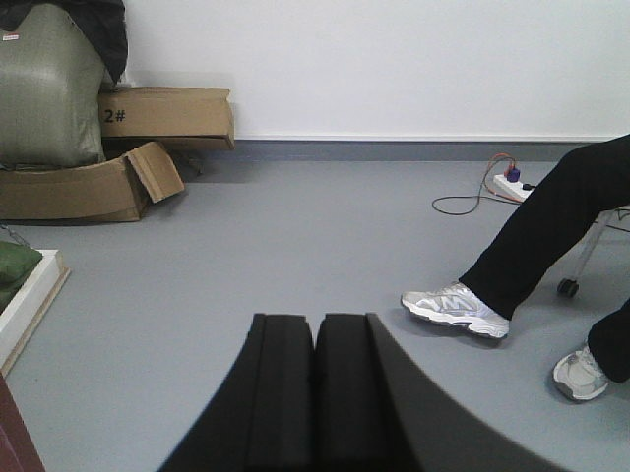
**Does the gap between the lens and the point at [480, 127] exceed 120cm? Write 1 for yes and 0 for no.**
1

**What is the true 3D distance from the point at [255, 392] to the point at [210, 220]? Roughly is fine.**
approximately 184cm

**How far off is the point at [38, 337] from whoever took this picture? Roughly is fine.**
approximately 135cm

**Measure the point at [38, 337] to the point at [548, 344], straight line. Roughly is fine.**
approximately 142cm

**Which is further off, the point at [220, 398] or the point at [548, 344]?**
the point at [548, 344]

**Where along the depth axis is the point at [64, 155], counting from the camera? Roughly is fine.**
approximately 166cm

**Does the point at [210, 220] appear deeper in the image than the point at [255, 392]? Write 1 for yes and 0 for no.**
1

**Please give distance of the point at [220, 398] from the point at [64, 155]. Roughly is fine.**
approximately 179cm

